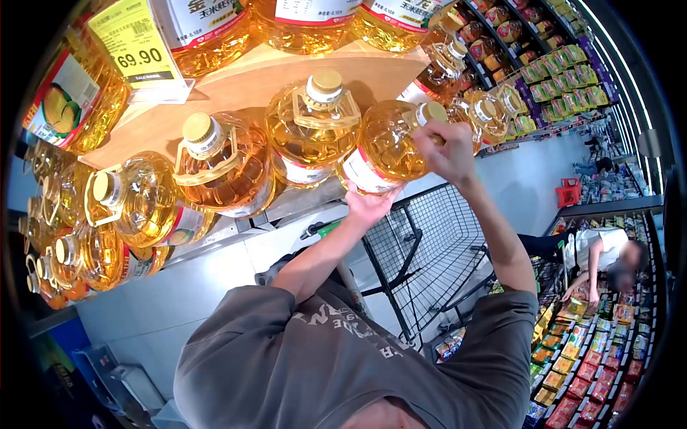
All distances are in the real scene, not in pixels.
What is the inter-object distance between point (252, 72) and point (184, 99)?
4.84 inches

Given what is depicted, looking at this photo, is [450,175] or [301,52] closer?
[450,175]

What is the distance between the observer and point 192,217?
363 mm

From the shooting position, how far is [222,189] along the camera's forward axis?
1.027ft

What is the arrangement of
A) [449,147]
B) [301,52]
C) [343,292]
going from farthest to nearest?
[343,292]
[301,52]
[449,147]

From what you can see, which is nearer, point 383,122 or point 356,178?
point 383,122

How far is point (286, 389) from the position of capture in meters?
0.137

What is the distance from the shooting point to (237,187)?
325 mm

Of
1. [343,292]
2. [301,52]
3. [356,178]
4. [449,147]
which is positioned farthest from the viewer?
[343,292]

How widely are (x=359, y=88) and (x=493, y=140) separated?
44.6 cm

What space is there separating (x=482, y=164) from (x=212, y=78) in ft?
7.431

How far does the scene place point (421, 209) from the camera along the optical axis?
1217 mm

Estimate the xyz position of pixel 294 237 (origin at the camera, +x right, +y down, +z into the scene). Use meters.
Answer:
(-0.318, 0.107, 1.351)

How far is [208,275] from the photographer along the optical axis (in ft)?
4.266

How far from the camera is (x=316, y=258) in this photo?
1.325ft

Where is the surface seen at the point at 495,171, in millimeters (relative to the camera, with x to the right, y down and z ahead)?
(1617, -521, 1909)

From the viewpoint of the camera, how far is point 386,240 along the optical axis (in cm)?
112.5

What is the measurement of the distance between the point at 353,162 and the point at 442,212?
91.9 cm

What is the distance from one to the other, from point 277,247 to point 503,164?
245.0 centimetres

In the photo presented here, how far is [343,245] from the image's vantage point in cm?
43.7

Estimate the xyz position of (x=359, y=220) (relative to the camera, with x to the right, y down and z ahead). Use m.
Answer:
(0.030, -0.001, 0.466)

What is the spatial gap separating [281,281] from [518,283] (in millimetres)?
407

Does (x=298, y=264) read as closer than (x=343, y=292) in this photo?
Yes
